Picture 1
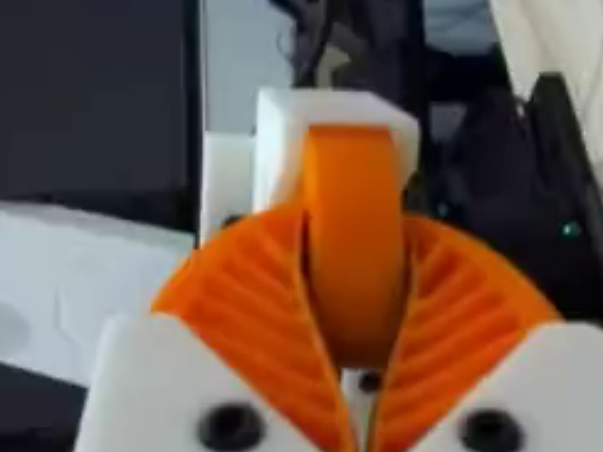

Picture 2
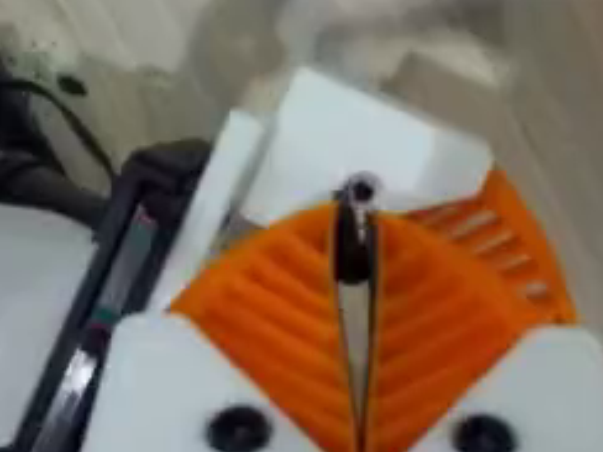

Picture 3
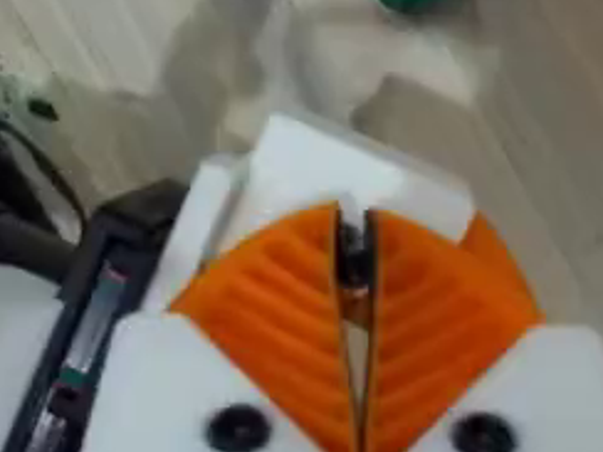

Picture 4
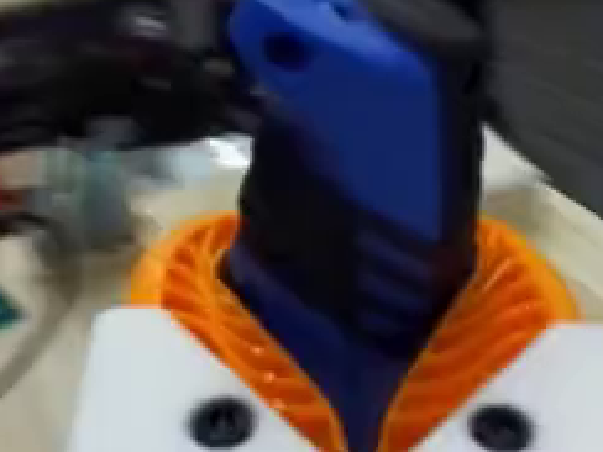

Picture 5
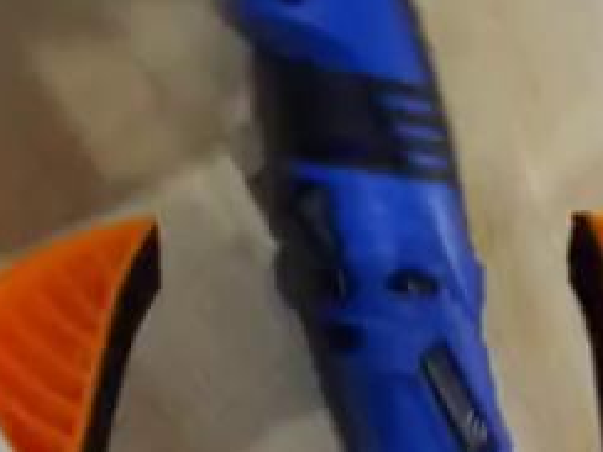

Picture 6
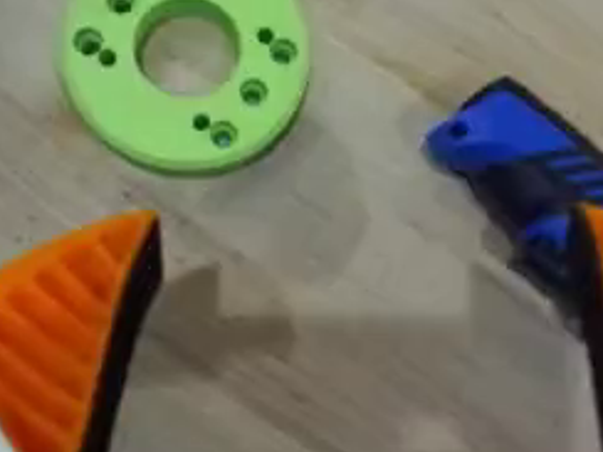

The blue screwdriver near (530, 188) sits 31.5 cm from the camera.
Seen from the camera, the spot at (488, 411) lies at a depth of 34.0 cm.
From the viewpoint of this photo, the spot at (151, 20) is 32.9 cm away.
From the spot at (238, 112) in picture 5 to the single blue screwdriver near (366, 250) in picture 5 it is 5.0 cm.
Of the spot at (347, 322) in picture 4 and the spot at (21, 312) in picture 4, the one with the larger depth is the spot at (21, 312) in picture 4.
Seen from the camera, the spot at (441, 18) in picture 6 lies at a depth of 35.8 cm.
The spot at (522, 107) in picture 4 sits 310.8 cm from the camera.
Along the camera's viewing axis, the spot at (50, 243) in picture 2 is 20.9 cm out.
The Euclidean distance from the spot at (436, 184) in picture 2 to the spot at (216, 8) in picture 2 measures 21.5 cm.
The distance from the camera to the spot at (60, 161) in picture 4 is 96.8 cm.
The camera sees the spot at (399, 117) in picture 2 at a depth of 20.8 cm.
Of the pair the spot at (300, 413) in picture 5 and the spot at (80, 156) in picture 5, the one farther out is the spot at (300, 413) in picture 5.
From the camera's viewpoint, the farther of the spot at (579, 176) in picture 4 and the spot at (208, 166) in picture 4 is the spot at (579, 176) in picture 4.
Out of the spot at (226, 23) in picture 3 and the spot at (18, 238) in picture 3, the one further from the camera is the spot at (226, 23) in picture 3.
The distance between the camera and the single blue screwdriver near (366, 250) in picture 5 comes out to 22.2 cm.
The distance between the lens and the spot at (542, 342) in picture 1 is 16.2 cm.
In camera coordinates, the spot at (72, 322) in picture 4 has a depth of 87.1 cm.
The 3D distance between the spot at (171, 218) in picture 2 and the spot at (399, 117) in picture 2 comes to 5.7 cm.
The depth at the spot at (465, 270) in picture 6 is 34.6 cm.
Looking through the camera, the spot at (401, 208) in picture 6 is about 34.6 cm away.
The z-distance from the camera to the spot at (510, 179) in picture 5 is 29.7 cm.
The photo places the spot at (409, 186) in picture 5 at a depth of 22.0 cm.
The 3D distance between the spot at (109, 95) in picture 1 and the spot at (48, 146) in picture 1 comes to 28.1 cm.
